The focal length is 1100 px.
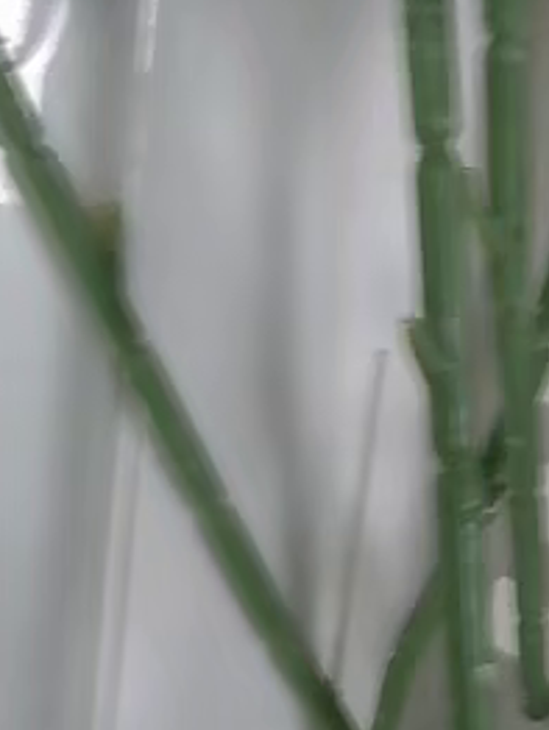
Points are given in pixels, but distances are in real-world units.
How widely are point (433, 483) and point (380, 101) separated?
7.2cm

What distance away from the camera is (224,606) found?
19.5 cm

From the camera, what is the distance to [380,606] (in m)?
0.212

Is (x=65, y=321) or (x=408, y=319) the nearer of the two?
(x=65, y=321)

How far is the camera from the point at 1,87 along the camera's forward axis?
0.517 ft

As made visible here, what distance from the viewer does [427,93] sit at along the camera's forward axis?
7.37 inches

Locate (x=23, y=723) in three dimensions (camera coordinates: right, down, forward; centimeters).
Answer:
(-4.3, 6.1, 18.3)

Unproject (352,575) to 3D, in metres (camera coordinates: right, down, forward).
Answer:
(0.015, 0.040, 0.207)

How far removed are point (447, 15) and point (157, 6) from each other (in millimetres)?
49

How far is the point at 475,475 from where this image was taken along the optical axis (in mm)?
198

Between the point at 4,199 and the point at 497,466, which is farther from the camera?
the point at 497,466

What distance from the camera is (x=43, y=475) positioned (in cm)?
17.5

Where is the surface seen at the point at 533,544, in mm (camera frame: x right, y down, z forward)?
(47, 33, 197)

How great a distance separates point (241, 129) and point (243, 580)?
0.255ft

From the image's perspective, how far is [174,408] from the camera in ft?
0.591

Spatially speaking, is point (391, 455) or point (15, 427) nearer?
point (15, 427)

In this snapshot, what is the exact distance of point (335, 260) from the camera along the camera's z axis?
0.191 metres

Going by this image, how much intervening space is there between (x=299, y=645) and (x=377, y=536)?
0.025m

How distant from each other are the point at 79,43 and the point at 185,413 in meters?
0.060

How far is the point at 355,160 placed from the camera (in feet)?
0.620

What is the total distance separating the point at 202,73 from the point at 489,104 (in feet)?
0.171
